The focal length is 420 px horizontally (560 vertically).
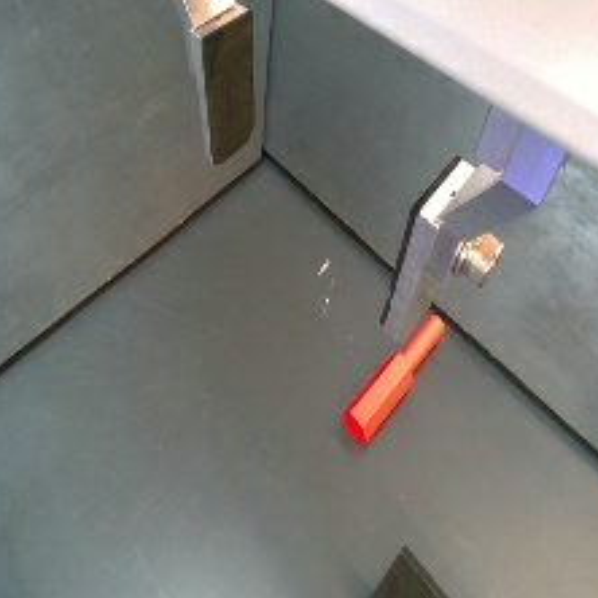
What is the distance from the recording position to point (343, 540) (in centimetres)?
27.2

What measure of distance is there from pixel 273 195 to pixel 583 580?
0.328 m

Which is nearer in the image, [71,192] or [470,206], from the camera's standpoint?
[470,206]

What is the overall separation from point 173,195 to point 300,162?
0.125m

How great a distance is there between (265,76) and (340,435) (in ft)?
0.932

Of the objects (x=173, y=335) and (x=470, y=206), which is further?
(x=173, y=335)

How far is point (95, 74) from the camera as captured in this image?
13.30 inches

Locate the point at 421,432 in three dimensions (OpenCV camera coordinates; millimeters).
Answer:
(89, 73, 310)

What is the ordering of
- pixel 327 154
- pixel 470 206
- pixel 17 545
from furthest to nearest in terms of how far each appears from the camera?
pixel 327 154 > pixel 17 545 > pixel 470 206

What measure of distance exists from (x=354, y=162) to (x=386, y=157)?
0.100 ft

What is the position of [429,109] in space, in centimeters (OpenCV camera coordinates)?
(11.0, -12.0, 36.0)

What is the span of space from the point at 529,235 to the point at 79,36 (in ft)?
1.216

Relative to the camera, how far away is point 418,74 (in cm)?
36.5

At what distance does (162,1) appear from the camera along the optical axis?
1.198 ft

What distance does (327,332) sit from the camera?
346 millimetres

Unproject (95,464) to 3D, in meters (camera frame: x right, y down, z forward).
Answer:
(-0.142, 0.087, 0.286)

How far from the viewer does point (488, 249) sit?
11.5cm

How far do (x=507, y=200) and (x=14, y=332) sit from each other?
0.347m

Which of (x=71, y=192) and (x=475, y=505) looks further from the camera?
(x=71, y=192)

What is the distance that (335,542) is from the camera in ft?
0.889

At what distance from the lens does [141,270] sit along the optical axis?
14.45 inches

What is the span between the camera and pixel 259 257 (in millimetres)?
381

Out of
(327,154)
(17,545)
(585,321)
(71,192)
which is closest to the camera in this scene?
(17,545)
